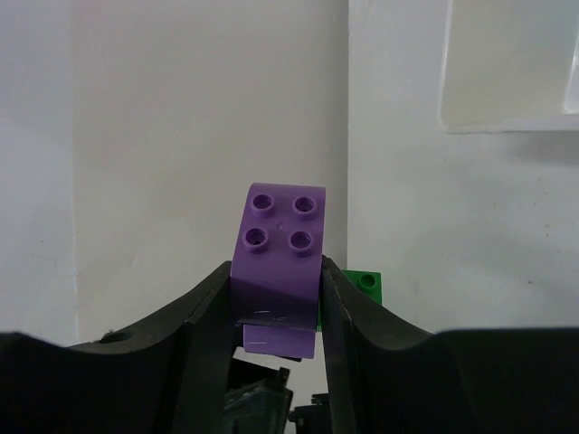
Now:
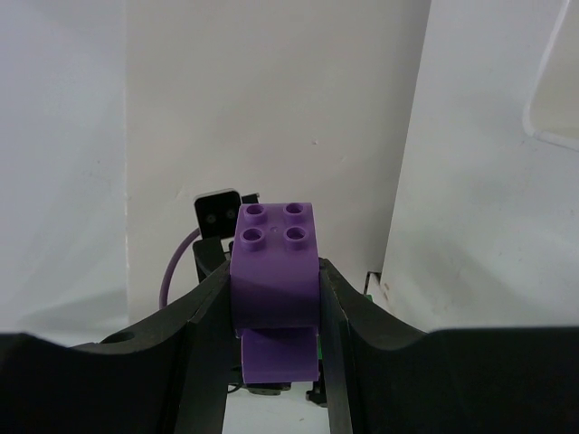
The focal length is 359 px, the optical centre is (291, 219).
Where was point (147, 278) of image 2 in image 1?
hidden
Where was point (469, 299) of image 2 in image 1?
[430, 309]
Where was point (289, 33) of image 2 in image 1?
[229, 100]
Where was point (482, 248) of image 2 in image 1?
[432, 258]
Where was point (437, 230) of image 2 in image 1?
[390, 254]
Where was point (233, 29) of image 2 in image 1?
[176, 101]
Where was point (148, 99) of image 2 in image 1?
[95, 171]
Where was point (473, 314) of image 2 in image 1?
[437, 321]
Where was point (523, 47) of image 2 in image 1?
[427, 86]
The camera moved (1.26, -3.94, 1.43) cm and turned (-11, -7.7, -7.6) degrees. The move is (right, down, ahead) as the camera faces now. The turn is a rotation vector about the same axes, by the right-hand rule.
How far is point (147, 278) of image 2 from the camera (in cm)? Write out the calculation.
Match in image 1: hidden, so can't triangulate
Depth by eye ≈ 79.3 cm
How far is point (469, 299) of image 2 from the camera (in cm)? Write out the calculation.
Match in image 1: (430, 309)
Lens distortion: small
Without the rotation = (430, 309) rotated by (11, 7.7, 7.6) degrees = (473, 263)
Parallax in y = 263 − 299 = -36 px
Pixels from centre = 263 − 219 = 44 px
Depth = (focal length × move down − pixels from centre × move ahead) / parallax = (359 × (-3.94) − 44 × 1.43) / (-36) = (-1414.46 − 62.92) / (-36) = -1477.38 / (-36) = 41.0 cm
